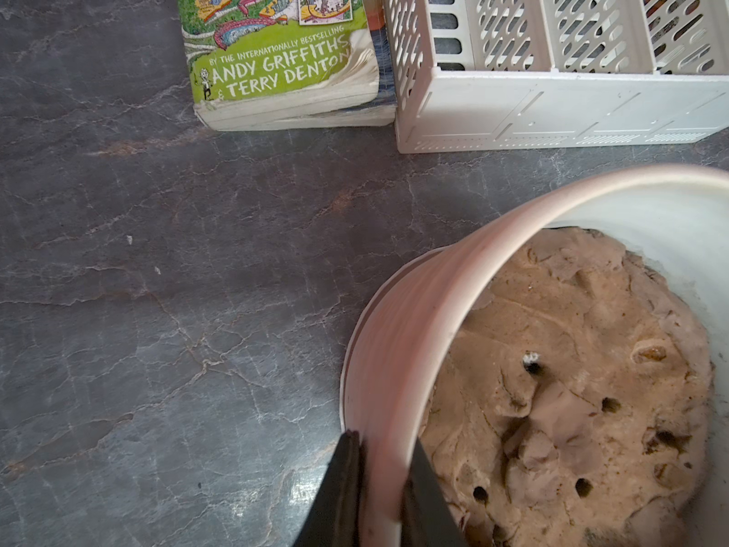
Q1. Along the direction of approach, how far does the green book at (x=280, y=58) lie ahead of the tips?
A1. Roughly 19.4 centimeters

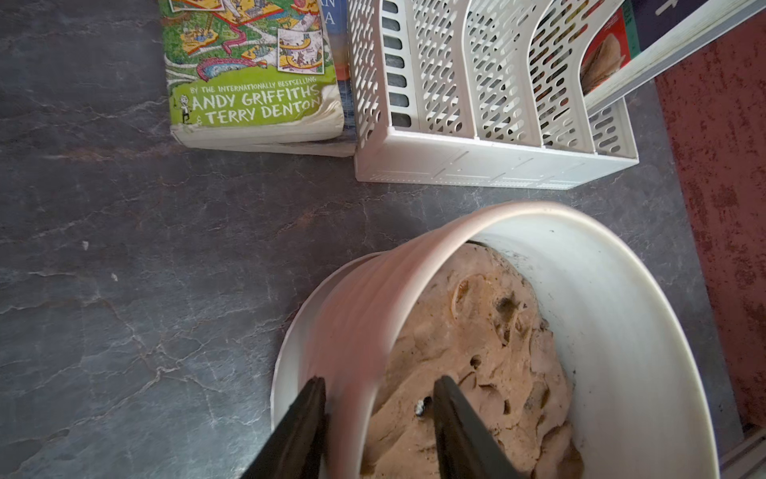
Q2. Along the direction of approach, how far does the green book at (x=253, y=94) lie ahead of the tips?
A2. Roughly 18.0 centimeters

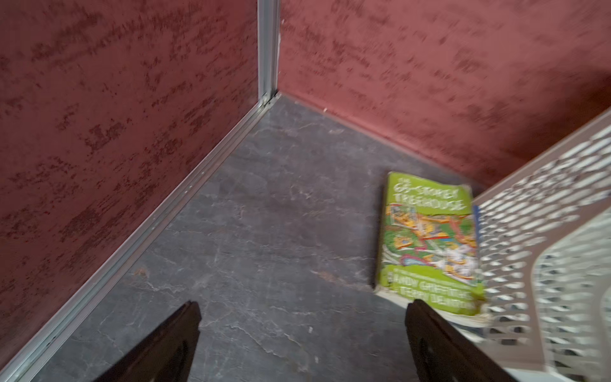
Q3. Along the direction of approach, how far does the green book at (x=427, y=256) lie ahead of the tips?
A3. Roughly 16.5 centimeters

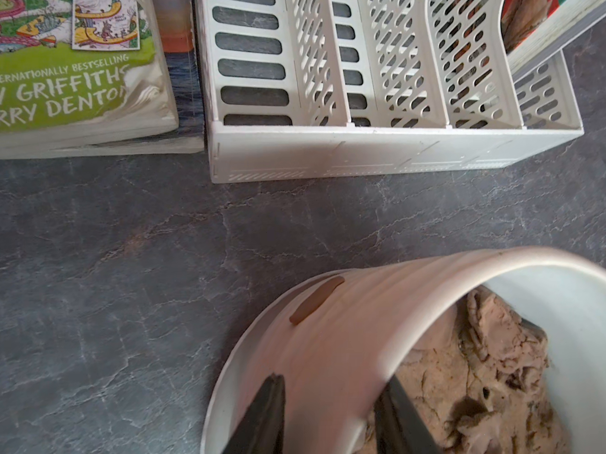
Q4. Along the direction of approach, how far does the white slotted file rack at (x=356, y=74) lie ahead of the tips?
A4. Roughly 27.6 centimeters

